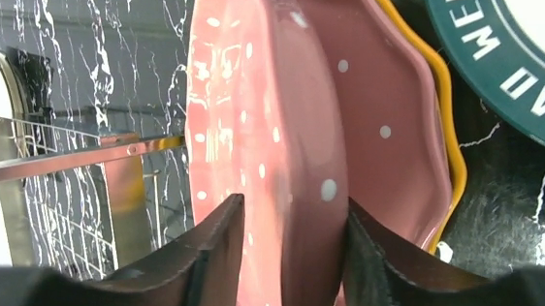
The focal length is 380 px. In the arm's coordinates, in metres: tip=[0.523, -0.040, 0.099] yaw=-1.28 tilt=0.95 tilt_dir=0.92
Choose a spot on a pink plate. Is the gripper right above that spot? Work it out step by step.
Pink plate: at (288, 139)
Going straight down, the gripper lands at: (357, 180)
Offset right in the image ≈ 0.020 m (measured in the arm's xy plane; from this camera angle, the point appears left of the landing spot)
Offset up in the image ≈ 0.029 m
Image right, in the arm's axes = (cos(yaw), sin(yaw)) = (cos(-1.28), sin(-1.28)) = (0.287, -0.958)
Image up, in the arm's axes = (-sin(yaw), cos(yaw)) = (0.958, 0.287)
Move = offset right * image right + offset up * image up = 0.020 * (0.287, -0.958) + 0.029 * (0.958, 0.287) = (0.034, -0.011) m
Goal = tip + move = (0.523, -0.040) + (0.034, -0.011) = (0.557, -0.051) m
Length of the move = sqrt(0.034^2 + (-0.011)^2) = 0.036 m
Lined up (within 0.02 m)? 0.036 >= 0.02, so no
